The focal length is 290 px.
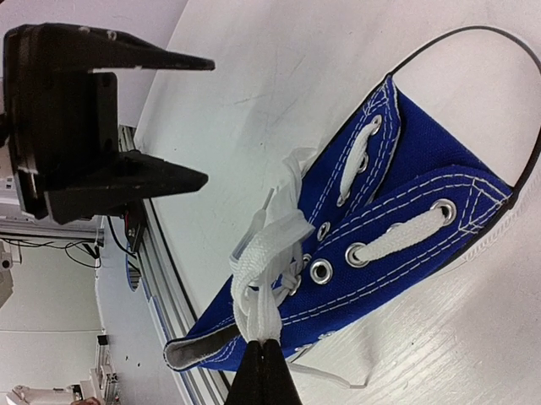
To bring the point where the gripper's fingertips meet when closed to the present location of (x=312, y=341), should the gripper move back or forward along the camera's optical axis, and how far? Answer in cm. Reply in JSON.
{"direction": "forward", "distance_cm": 2.9}

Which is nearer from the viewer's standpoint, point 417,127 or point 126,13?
point 417,127

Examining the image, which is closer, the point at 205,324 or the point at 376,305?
the point at 376,305

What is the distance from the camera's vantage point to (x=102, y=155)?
0.15 metres

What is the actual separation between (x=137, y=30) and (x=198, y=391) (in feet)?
1.92

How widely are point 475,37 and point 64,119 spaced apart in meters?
0.19

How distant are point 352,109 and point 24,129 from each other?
180mm

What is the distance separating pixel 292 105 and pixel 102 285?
0.72 m

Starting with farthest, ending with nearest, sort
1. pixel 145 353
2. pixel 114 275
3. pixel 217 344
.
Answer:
pixel 114 275 > pixel 145 353 > pixel 217 344

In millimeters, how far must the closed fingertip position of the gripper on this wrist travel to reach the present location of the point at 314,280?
31

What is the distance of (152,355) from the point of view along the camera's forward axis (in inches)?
14.35

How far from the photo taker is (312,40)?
0.646 feet

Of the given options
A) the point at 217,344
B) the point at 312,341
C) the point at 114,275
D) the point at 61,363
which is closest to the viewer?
the point at 312,341

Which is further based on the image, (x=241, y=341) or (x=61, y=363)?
(x=61, y=363)

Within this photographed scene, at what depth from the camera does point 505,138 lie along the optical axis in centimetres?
7.0

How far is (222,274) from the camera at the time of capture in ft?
0.85

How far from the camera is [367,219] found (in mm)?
98

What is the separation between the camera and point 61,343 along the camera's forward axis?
1286mm

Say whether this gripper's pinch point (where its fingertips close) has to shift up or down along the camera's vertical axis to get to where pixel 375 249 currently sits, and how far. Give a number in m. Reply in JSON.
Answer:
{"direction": "up", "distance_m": 0.035}

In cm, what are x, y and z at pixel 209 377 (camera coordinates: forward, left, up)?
(24.6, 5.4, -17.1)

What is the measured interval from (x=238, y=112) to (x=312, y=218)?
0.16 m

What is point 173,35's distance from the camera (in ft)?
1.53

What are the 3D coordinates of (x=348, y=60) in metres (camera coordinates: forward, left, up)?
(0.170, -0.055, 0.094)

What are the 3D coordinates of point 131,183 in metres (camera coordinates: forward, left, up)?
(0.122, 0.060, 0.009)

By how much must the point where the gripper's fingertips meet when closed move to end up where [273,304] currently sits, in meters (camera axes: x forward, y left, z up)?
(0.004, -0.001, 0.016)

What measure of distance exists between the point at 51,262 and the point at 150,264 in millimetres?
1310

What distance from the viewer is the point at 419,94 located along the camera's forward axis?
0.10 metres
